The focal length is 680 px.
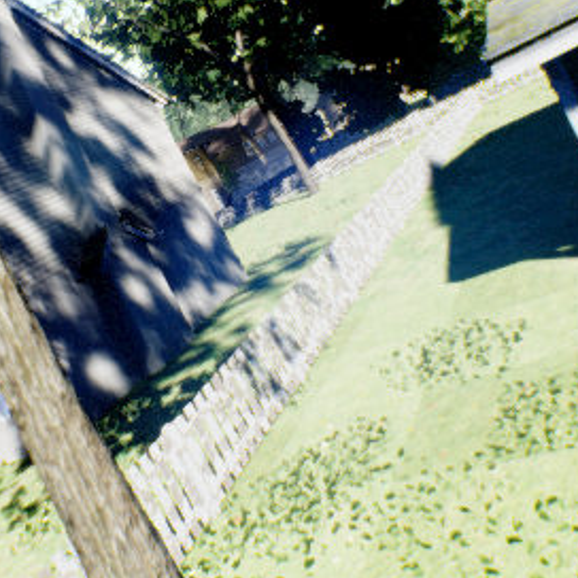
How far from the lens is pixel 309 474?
907 cm

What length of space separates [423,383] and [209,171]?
66.1 m

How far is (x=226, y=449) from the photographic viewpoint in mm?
9880

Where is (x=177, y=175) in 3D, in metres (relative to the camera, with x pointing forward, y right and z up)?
(22.74, -3.88, 3.94)

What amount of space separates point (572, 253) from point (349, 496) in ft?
19.8

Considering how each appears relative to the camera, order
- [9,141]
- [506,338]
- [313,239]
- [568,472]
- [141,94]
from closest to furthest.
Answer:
[568,472], [506,338], [9,141], [141,94], [313,239]

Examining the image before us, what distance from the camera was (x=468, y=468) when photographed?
770 centimetres

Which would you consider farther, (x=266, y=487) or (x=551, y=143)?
(x=551, y=143)

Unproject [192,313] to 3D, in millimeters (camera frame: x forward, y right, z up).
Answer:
(21001, -3058, -656)

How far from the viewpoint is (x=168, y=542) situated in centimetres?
843

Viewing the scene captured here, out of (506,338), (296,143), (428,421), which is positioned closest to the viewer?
(428,421)

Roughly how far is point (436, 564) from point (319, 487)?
90.8 inches

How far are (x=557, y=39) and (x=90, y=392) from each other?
12547 millimetres

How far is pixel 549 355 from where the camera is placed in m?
9.13

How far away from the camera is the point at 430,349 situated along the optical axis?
1094cm

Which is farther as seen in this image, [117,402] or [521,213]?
[117,402]

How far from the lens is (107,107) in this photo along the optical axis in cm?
2061

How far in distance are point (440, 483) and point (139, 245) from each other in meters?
13.0

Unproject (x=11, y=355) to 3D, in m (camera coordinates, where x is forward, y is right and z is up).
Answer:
(6.34, -2.66, -0.63)

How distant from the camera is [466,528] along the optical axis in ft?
22.7

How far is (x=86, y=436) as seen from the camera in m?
6.67

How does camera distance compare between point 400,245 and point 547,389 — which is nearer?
point 547,389

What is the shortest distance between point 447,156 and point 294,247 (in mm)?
7171
